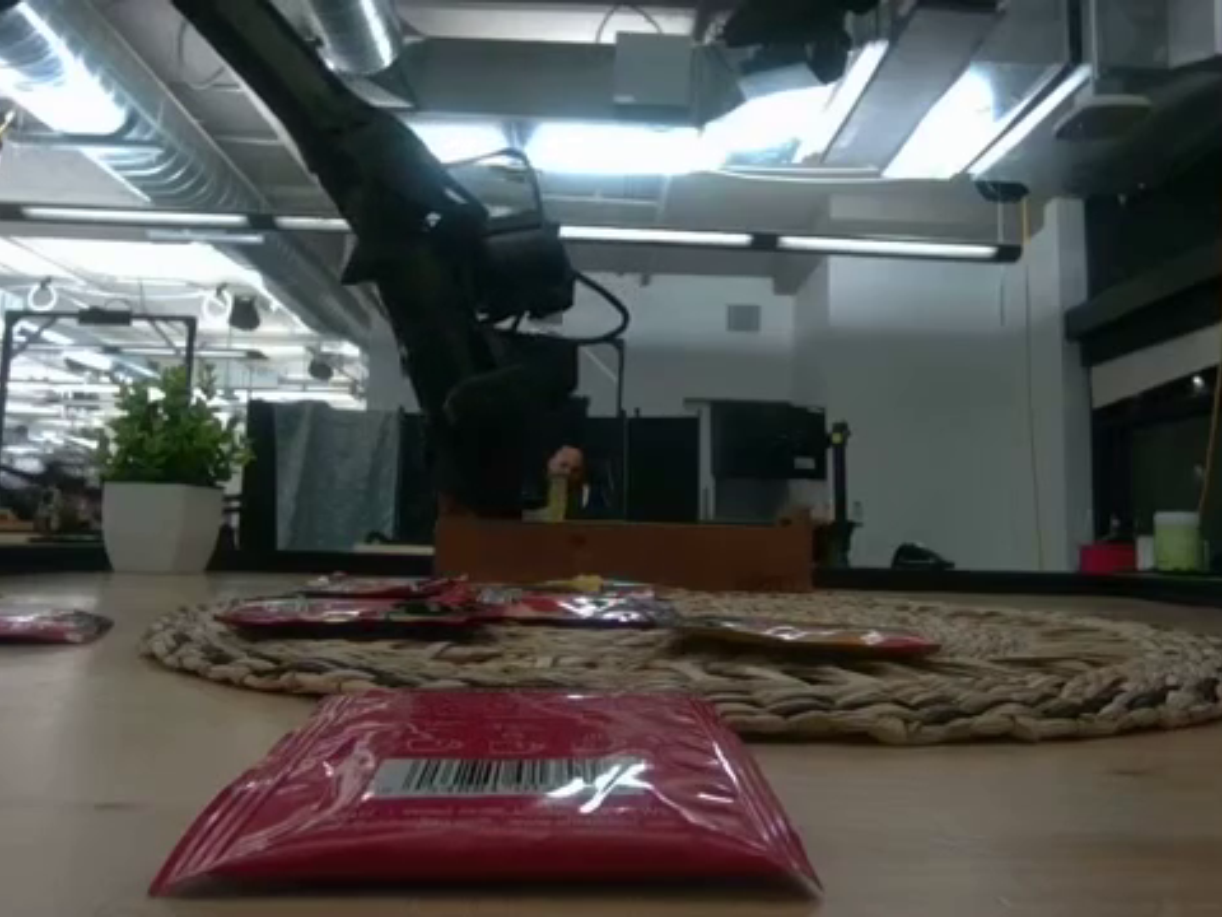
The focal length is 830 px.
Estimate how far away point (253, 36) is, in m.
0.500
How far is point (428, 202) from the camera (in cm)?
53.5
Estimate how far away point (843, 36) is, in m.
0.583
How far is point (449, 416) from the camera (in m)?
0.467
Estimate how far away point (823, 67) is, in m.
0.612
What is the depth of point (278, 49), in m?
0.507
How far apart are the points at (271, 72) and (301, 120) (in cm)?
3.1
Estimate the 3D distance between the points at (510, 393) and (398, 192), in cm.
15.9
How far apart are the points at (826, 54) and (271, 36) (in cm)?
38.4
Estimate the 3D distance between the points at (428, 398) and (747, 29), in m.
0.308
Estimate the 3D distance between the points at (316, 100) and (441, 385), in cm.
19.2
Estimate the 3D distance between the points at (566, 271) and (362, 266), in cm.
14.1
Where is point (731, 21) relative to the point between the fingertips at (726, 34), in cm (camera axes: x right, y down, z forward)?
0.2, -0.5, -0.6
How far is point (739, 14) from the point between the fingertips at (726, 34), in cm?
1.4
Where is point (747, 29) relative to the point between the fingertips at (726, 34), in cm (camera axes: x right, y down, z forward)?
1.2, 0.1, -0.8
